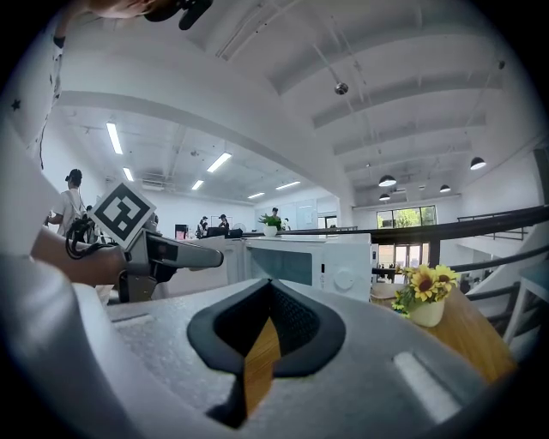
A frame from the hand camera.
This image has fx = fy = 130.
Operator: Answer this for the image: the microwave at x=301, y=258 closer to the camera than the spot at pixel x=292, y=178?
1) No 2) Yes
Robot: 2
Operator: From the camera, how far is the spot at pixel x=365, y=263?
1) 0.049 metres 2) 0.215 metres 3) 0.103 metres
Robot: 2
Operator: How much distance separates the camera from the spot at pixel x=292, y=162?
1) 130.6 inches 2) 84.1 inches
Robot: 2
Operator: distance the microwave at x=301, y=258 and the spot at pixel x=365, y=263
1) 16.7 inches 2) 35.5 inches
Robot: 1
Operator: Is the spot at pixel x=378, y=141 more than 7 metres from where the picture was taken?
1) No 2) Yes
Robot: 1
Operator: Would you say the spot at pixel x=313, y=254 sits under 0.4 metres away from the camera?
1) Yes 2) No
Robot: 1
